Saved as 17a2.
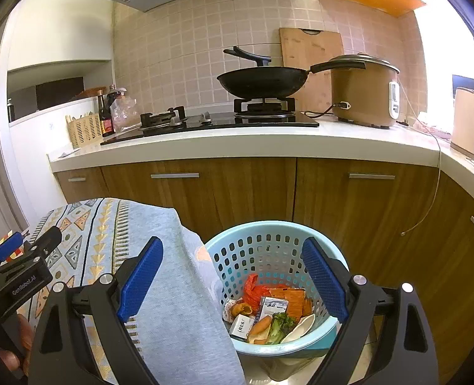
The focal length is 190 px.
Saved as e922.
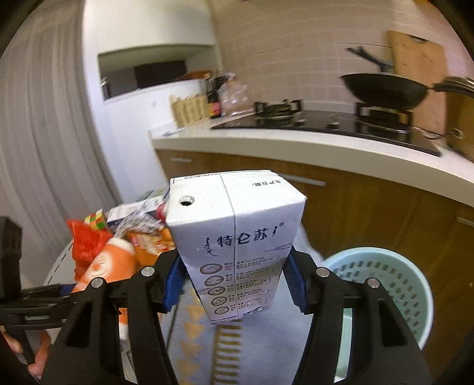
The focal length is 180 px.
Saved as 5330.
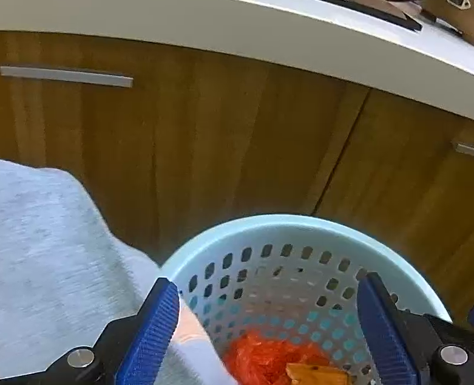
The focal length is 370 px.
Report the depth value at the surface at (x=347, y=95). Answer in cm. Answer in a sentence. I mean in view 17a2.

The camera sees the surface at (x=347, y=95) at a depth of 47.2 centimeters.

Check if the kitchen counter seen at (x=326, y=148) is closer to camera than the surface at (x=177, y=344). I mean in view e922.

No.

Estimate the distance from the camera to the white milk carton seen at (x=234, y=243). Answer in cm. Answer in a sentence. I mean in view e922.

The depth of the white milk carton seen at (x=234, y=243) is 7.6 centimeters.

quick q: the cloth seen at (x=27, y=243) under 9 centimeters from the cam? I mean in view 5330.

No.

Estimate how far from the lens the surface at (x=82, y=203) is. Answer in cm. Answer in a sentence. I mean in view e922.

Measured from the camera, the surface at (x=82, y=203) is 80.1 centimeters away.

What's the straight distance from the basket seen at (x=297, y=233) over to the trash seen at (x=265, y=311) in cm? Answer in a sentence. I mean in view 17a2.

distance from the basket seen at (x=297, y=233) to the trash seen at (x=265, y=311) is roughly 17.5 centimeters

